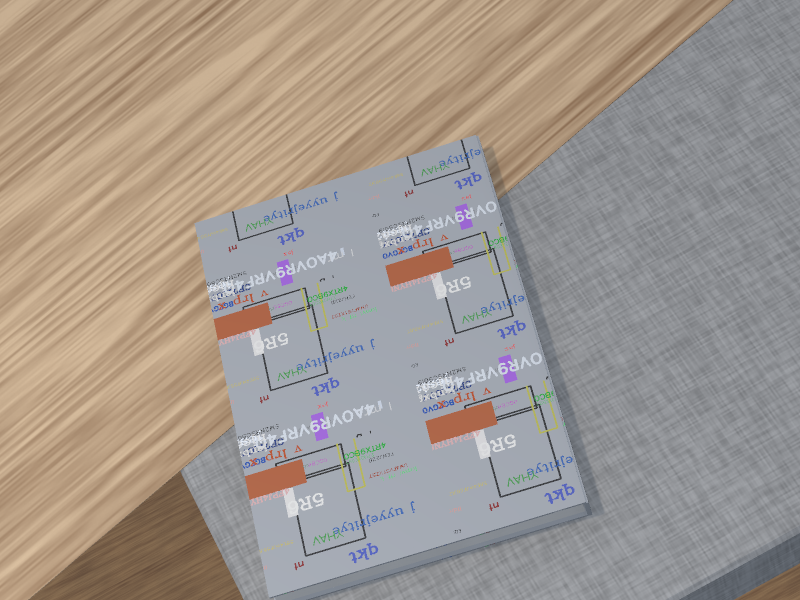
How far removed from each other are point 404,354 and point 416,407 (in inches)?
1.12

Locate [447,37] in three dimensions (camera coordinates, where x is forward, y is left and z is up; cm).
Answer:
(112.9, -2.3, 12.9)

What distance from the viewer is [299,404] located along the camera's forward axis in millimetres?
1017

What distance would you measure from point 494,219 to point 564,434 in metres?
0.12

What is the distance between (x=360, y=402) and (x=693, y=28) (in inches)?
9.89

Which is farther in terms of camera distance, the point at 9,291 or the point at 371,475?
the point at 9,291

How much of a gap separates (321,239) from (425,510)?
155mm

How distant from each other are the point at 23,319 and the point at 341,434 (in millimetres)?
185

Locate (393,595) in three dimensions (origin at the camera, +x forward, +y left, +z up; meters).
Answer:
(0.969, 0.003, -0.125)

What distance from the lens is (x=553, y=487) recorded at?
38.01 inches

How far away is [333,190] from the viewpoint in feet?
3.54

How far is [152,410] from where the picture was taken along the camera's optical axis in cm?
104.7

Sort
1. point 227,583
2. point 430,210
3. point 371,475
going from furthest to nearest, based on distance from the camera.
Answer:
point 227,583
point 430,210
point 371,475

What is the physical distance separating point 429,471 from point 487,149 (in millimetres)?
180

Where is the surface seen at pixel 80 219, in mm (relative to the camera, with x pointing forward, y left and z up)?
(1118, 156, 39)

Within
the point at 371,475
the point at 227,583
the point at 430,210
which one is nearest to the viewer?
the point at 371,475

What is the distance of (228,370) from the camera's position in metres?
1.03

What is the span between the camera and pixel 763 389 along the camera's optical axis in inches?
38.68

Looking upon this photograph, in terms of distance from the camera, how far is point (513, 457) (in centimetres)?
97.8

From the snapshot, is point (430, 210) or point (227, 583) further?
point (227, 583)

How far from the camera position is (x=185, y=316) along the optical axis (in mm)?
1072

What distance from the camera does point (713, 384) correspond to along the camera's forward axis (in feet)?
3.25
